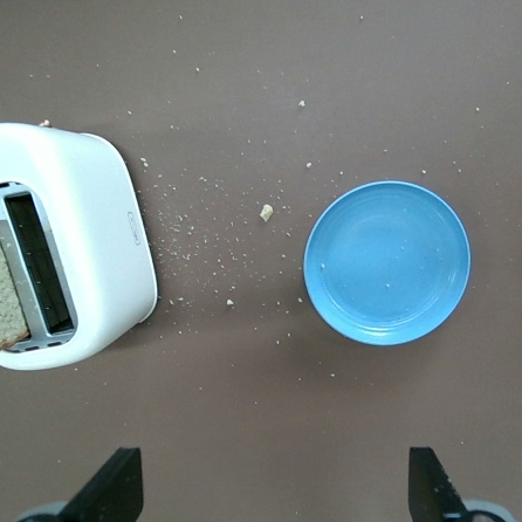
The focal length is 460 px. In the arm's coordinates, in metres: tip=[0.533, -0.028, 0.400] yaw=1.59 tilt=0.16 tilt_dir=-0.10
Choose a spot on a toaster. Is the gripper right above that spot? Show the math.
Toaster: at (53, 187)
Spot straight below the gripper: (303, 255)
Error right in the picture: about -0.210 m
Error up in the picture: about 0.092 m
Picture right, in the arm's axes = (cos(yaw), sin(yaw)) = (cos(1.59), sin(1.59)) = (-0.019, 1.000)
Picture up, in the arm's axes = (-sin(yaw), cos(yaw)) = (-1.000, -0.019)
Move = error right * picture right + error up * picture up = -0.210 * (-0.019, 1.000) + 0.092 * (-1.000, -0.019) = (-0.088, -0.212) m
Goal = tip + move = (0.533, -0.028) + (-0.088, -0.212) = (0.445, -0.240) m
Length of the move = sqrt((-0.088)^2 + (-0.212)^2) = 0.230 m
Lined up (within 0.02 m)? 0.230 >= 0.02, so no
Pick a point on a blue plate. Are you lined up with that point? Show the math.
Blue plate: at (386, 254)
Spot straight below the gripper: (303, 255)
Error right in the picture: about 0.102 m
Error up in the picture: about 0.000 m
Picture right, in the arm's axes = (cos(yaw), sin(yaw)) = (cos(1.59), sin(1.59)) = (-0.019, 1.000)
Picture up, in the arm's axes = (-sin(yaw), cos(yaw)) = (-1.000, -0.019)
Move = error right * picture right + error up * picture up = 0.102 * (-0.019, 1.000) + 0.000 * (-1.000, -0.019) = (-0.002, 0.102) m
Goal = tip + move = (0.533, -0.028) + (-0.002, 0.102) = (0.531, 0.074) m
Length of the move = sqrt((-0.002)^2 + 0.102^2) = 0.102 m
Lined up (within 0.02 m)? 0.102 >= 0.02, so no
